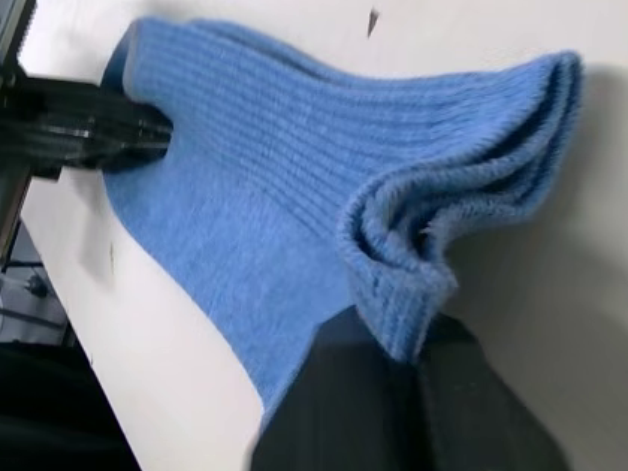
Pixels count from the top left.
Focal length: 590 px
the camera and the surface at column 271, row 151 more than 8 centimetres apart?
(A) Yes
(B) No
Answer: (A)
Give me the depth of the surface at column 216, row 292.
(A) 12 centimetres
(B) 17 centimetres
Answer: (B)
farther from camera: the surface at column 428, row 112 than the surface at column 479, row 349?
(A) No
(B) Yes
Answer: (B)
